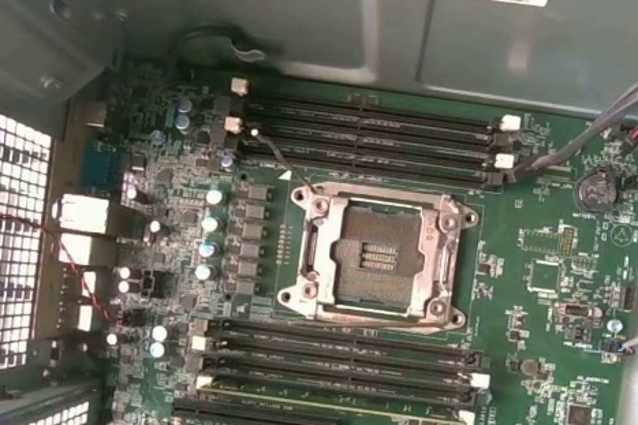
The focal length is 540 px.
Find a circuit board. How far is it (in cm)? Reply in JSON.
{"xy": [264, 351], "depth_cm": 29.5}
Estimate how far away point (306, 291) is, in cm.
29.3
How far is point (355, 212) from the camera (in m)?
0.29
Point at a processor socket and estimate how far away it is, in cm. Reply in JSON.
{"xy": [379, 246], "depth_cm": 29.4}
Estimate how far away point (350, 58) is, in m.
0.27
